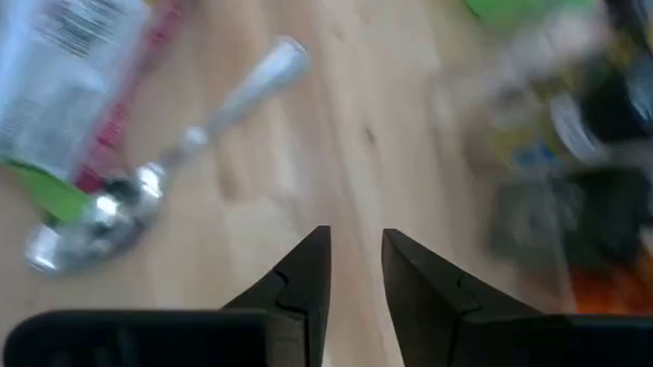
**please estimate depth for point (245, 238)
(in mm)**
196 mm

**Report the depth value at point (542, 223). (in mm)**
212 mm

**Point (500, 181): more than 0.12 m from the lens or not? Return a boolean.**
true

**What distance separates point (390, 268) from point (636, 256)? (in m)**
0.172 m

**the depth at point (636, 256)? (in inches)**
7.1 in

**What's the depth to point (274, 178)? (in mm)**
207 mm

